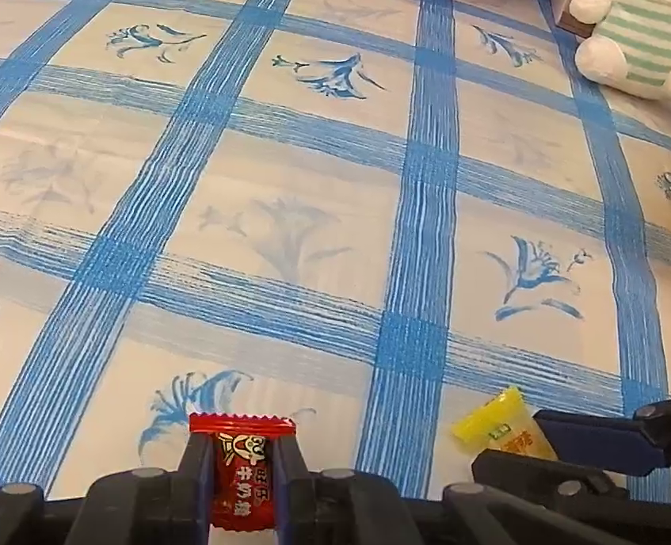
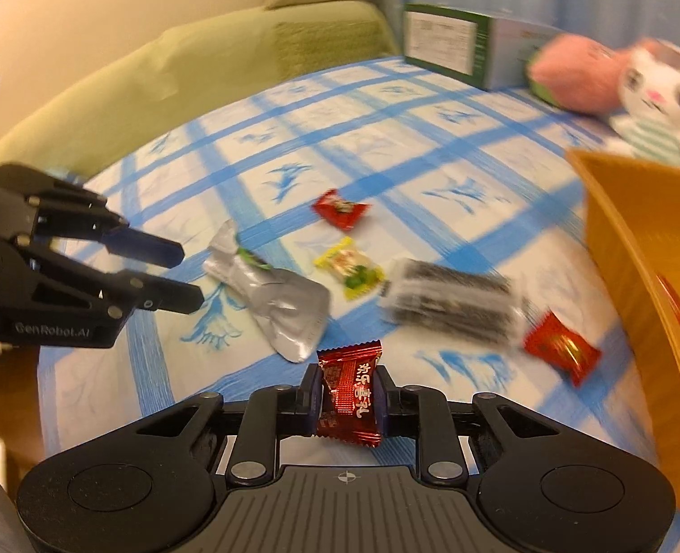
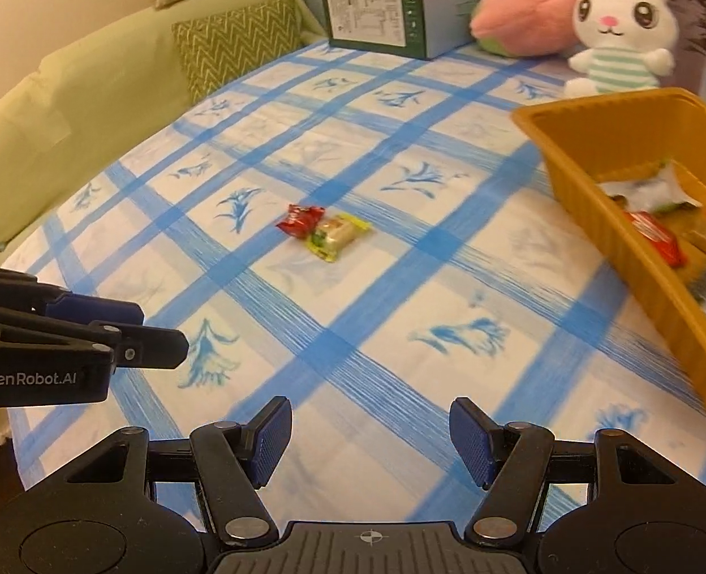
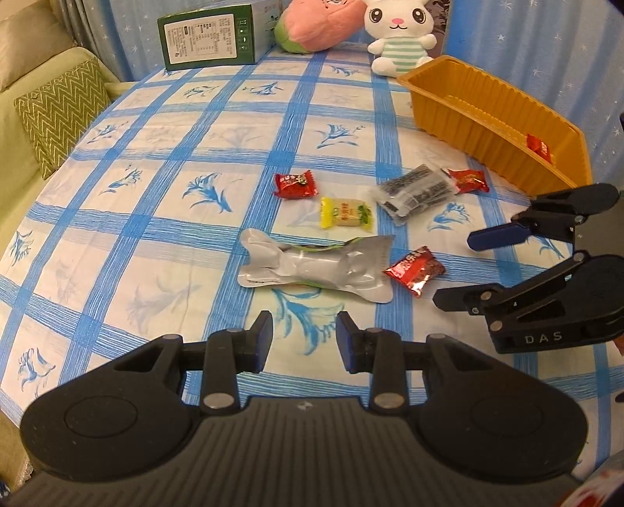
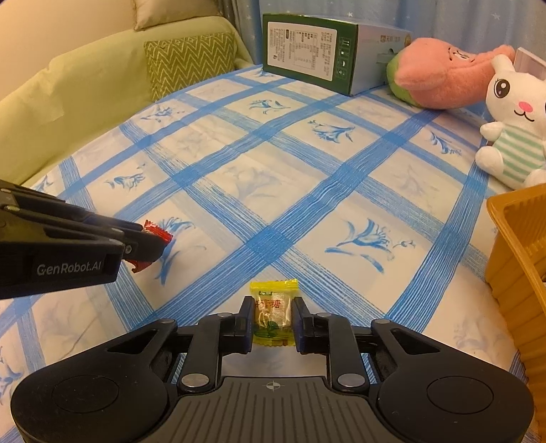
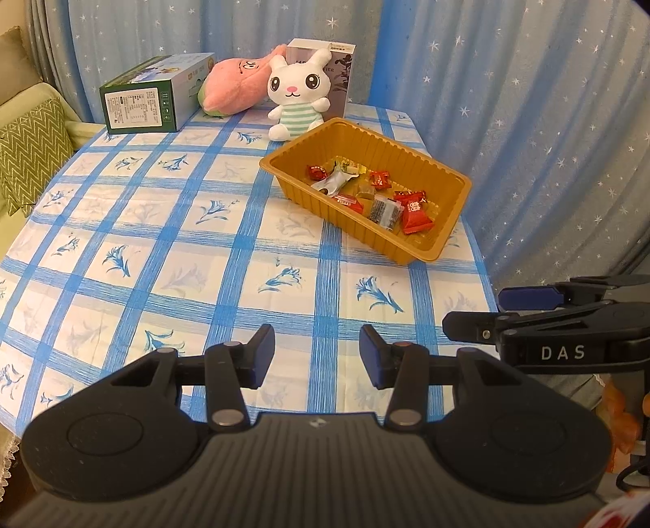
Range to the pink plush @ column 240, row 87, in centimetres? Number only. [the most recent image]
57.0
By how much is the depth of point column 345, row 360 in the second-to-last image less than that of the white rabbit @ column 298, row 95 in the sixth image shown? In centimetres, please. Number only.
43.9
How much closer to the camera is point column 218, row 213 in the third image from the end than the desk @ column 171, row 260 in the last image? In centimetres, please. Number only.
11.6
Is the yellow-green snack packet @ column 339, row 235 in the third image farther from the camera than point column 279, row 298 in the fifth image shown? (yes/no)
Yes
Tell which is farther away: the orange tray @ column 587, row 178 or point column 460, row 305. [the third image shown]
point column 460, row 305
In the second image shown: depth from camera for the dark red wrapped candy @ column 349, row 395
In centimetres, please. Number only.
13.1
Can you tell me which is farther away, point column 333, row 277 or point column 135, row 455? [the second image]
point column 333, row 277
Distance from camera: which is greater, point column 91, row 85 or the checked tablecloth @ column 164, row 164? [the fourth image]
point column 91, row 85
